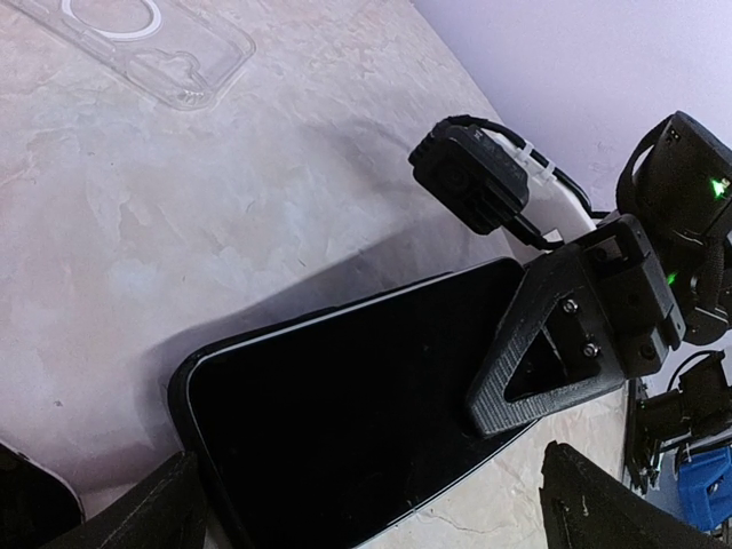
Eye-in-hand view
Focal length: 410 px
the spot at pixel (190, 17) depth value - 18 cm
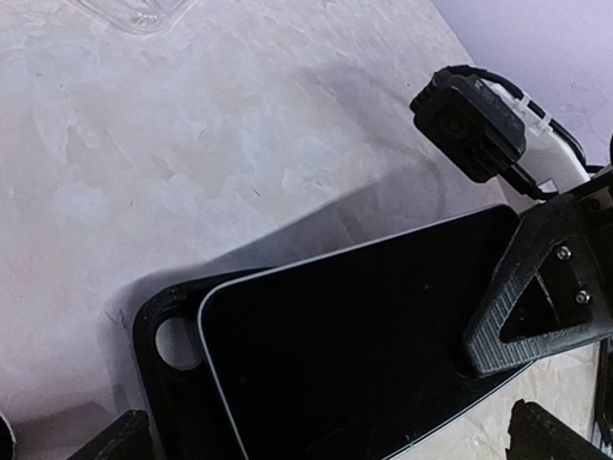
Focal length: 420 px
the spot at pixel (516, 253) depth value - 15 cm
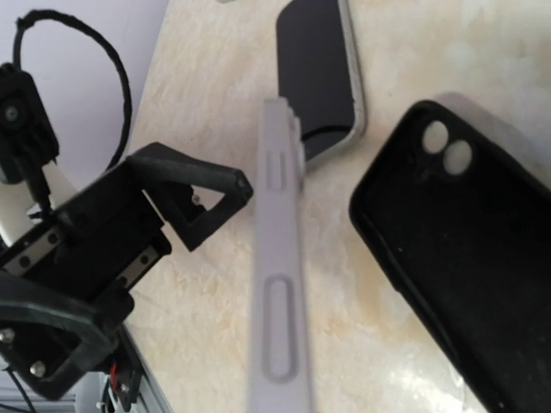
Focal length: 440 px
the spot at pixel (180, 273) depth value - 43 cm
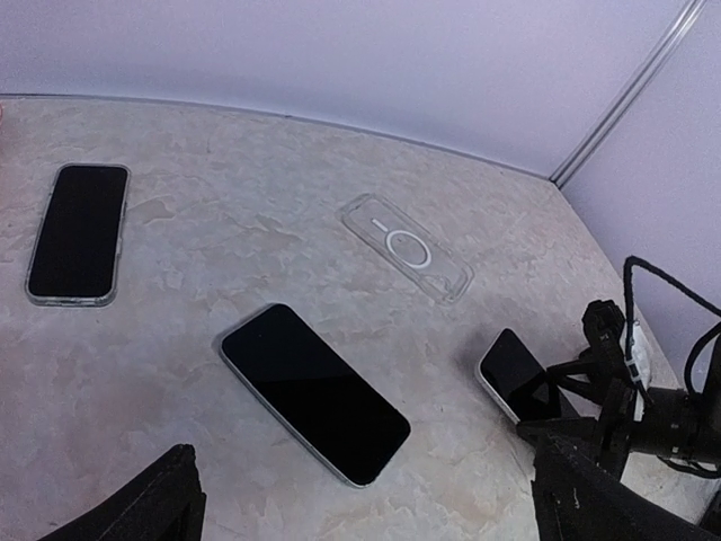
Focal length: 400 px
the spot at pixel (296, 193) depth value - 42 cm
